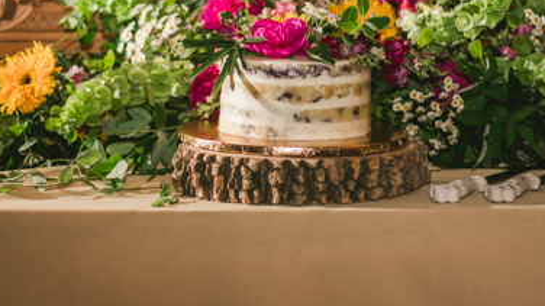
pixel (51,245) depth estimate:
1.58 meters
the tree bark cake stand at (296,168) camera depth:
1.58 meters
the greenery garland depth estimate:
1.78 meters
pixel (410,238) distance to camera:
1.57 meters
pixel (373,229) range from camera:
1.56 meters
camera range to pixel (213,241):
1.57 meters
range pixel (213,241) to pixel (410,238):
0.26 meters
